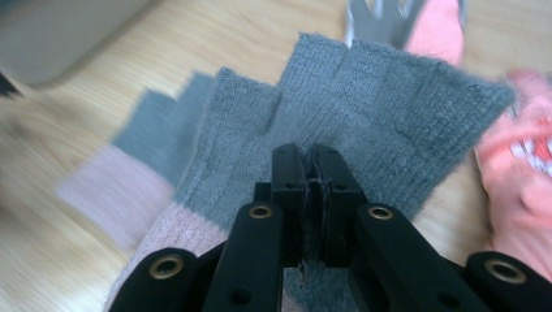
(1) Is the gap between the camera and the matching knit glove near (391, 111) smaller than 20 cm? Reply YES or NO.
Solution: YES.
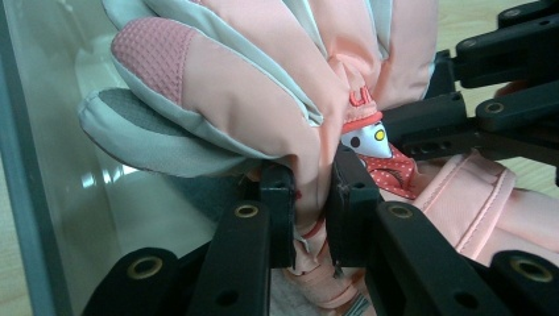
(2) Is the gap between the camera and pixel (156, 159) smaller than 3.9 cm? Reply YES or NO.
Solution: NO.
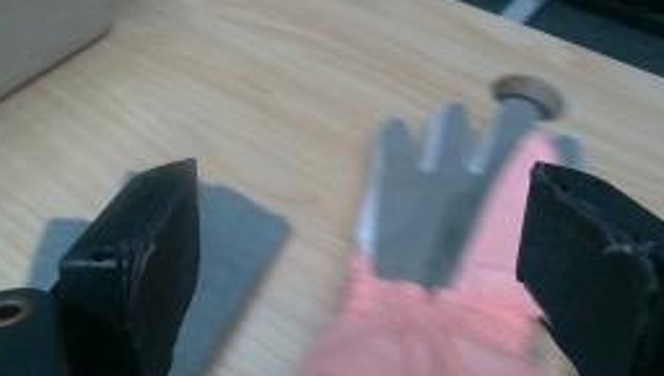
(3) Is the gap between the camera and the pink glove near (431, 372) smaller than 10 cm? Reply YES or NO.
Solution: NO.
